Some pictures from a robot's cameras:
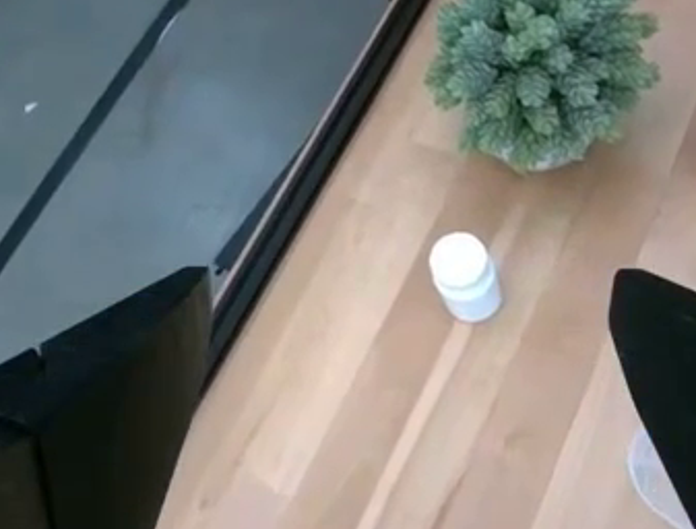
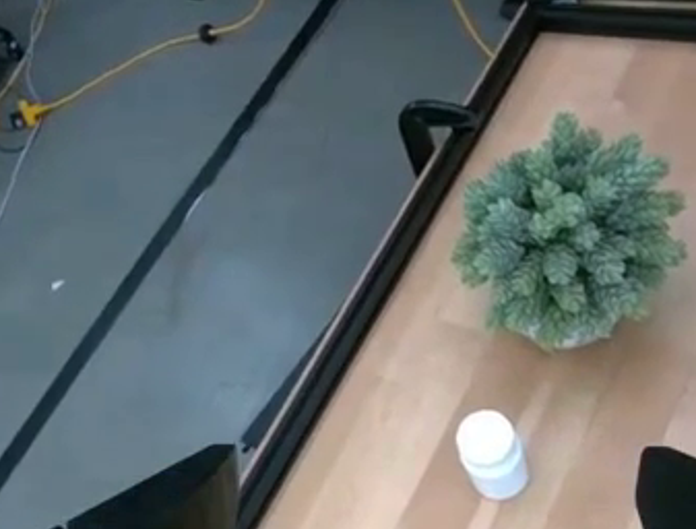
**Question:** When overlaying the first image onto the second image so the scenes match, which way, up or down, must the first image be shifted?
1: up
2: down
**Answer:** 2: down

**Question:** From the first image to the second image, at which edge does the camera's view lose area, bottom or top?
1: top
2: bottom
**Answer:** 2: bottom

